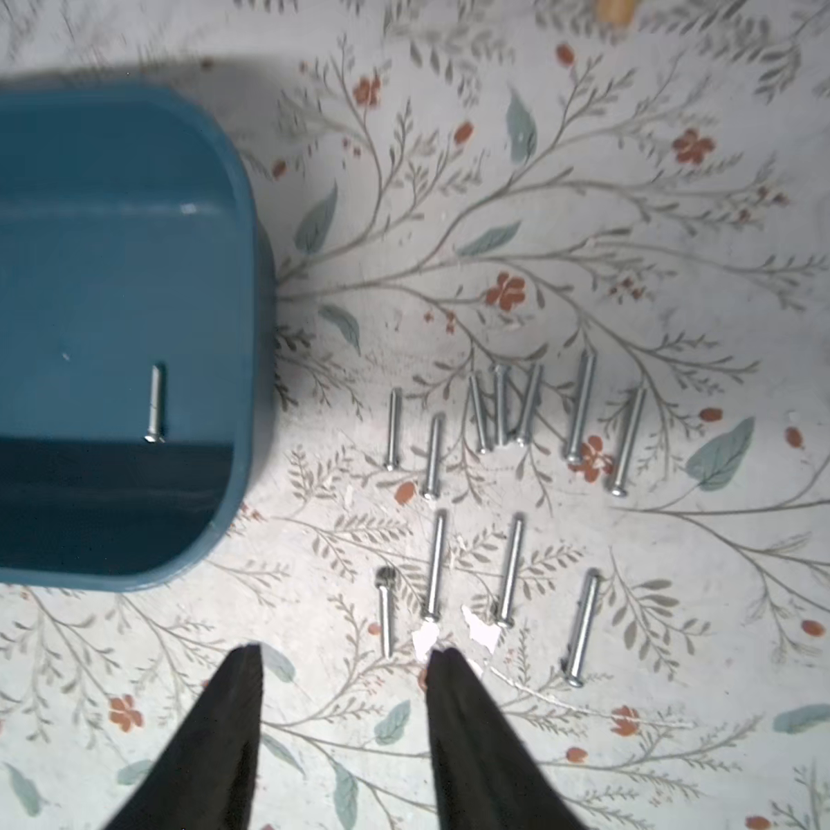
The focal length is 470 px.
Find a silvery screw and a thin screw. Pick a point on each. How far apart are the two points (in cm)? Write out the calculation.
Silvery screw: pixel (638, 399), depth ≈ 19.6 cm
Thin screw: pixel (573, 664), depth ≈ 19.6 cm
Difference across the image ≈ 10.8 cm
Depth difference = 19.6 − 19.6 = 0.0 cm
Total distance = √(difference across the image² + depth difference²) = √(10.8² + 0.0²) = 10.8 cm
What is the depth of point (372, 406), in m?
0.214
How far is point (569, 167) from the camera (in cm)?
20.0
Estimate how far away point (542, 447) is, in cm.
20.3
